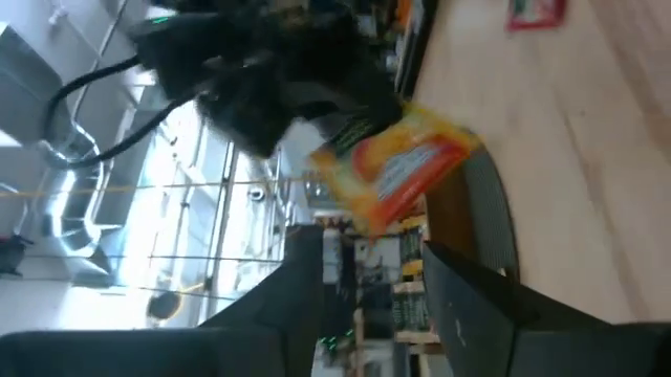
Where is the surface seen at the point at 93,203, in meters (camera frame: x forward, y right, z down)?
(2.284, -1.661, 0.078)

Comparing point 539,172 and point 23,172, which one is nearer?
point 539,172

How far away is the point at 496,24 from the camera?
0.320 metres

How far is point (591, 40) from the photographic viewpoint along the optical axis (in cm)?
19.4

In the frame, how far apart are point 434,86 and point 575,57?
0.332m

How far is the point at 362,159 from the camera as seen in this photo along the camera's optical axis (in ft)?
0.584

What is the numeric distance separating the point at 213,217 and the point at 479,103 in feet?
10.148

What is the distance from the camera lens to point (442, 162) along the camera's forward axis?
0.152m

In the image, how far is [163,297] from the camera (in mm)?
2758

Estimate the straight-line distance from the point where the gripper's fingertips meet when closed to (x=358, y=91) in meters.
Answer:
0.109

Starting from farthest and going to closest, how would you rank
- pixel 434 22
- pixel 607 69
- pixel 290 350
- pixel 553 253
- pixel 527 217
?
pixel 434 22
pixel 527 217
pixel 553 253
pixel 607 69
pixel 290 350

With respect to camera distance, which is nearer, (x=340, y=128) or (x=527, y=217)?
(x=340, y=128)

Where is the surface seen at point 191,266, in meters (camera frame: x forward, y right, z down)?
(2.940, -1.278, 0.647)

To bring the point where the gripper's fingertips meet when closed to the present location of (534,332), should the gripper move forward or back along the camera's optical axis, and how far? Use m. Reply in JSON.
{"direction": "back", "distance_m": 0.055}

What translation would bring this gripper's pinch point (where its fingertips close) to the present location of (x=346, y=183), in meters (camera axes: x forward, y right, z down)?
(0.065, -0.006, -0.023)

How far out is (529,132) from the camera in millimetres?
257

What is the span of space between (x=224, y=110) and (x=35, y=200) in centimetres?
253.3

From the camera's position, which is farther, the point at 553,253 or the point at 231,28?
the point at 553,253

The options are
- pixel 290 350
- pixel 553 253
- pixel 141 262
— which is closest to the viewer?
pixel 290 350

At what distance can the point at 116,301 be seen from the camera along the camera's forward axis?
2.488 metres

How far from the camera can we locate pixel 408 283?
1.295 feet

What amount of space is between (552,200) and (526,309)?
20.0 cm

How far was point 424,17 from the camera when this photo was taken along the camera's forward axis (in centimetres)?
52.7

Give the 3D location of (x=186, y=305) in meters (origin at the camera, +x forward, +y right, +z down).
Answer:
(2.865, -1.292, 0.961)

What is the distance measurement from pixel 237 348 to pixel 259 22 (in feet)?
0.624

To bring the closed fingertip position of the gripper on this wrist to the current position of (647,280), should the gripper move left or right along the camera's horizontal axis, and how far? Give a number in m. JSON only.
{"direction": "right", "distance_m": 0.132}

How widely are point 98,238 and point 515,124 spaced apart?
8.923 ft
